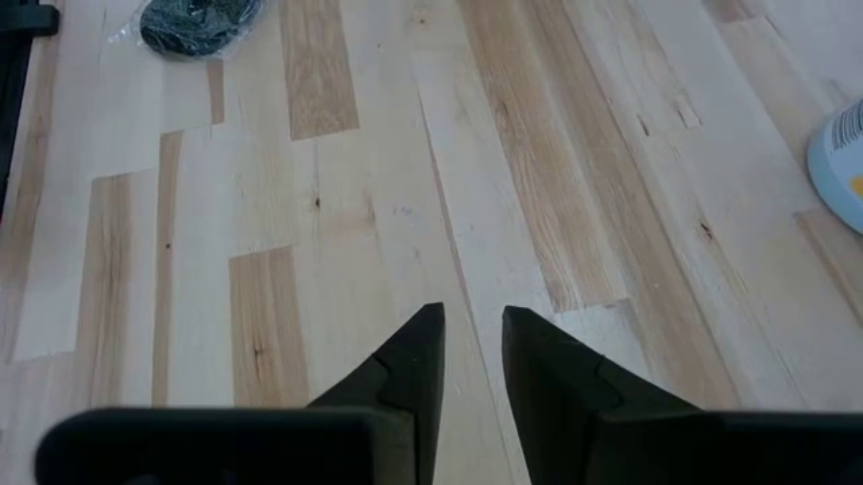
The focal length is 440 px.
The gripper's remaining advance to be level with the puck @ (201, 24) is 0.258 meters.
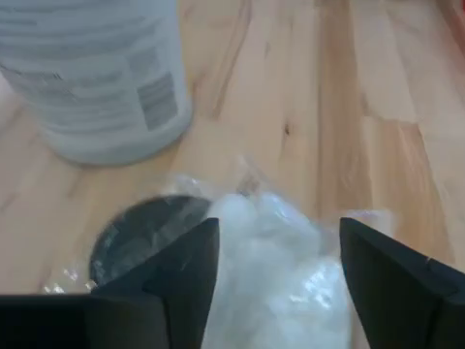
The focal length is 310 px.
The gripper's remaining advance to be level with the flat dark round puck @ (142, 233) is 0.054 meters.
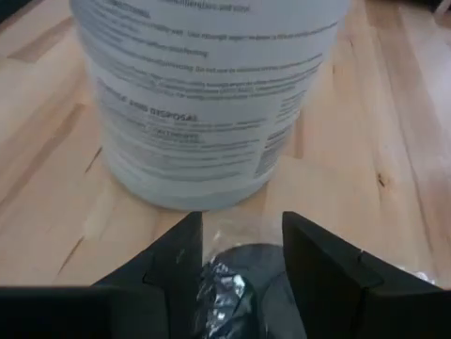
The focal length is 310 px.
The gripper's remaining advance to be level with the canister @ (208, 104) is 0.009 meters.
